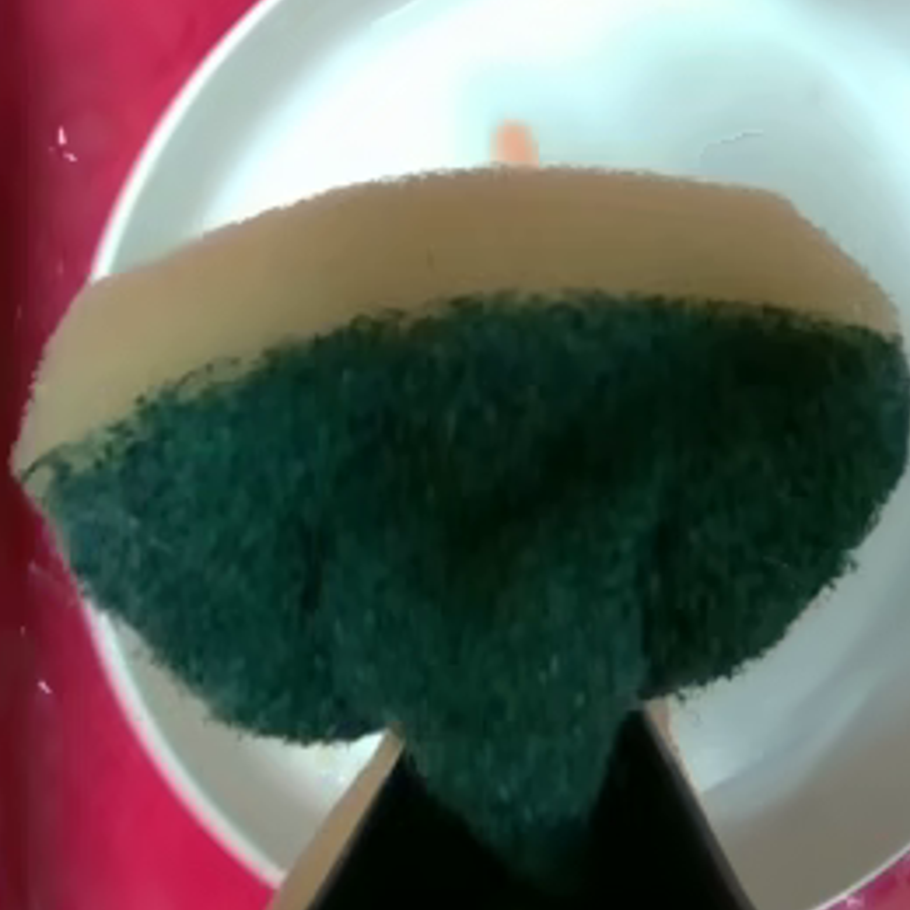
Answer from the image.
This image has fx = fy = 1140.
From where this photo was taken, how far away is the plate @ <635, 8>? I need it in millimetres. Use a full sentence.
The plate @ <635, 8> sits 195 millimetres from the camera.

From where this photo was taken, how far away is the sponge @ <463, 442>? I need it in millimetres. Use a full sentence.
The sponge @ <463, 442> sits 68 millimetres from the camera.

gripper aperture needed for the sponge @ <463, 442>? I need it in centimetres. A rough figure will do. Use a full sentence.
In reality, the sponge @ <463, 442> is 5 centimetres wide.

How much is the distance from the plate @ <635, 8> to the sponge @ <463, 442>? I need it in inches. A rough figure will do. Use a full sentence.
distance from the plate @ <635, 8> to the sponge @ <463, 442> is roughly 6 inches

